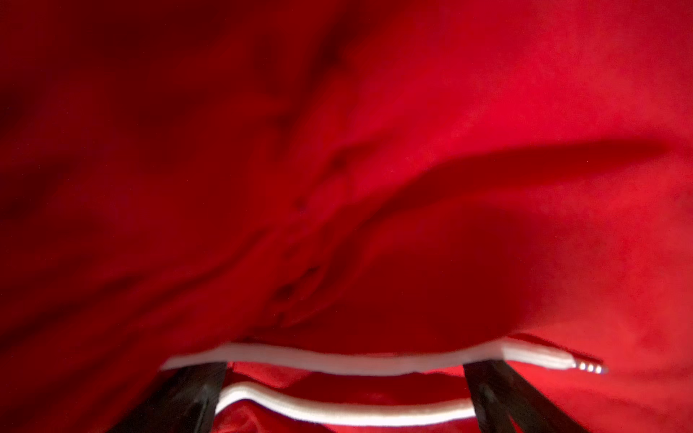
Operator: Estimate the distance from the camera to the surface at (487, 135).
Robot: 71 millimeters
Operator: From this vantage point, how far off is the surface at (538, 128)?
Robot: 70 millimeters
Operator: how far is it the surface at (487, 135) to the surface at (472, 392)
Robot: 86 millimeters
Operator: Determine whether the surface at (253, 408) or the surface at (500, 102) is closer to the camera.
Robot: the surface at (500, 102)
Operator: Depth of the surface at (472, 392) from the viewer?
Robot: 91 millimeters
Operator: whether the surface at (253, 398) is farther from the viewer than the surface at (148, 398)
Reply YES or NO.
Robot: YES
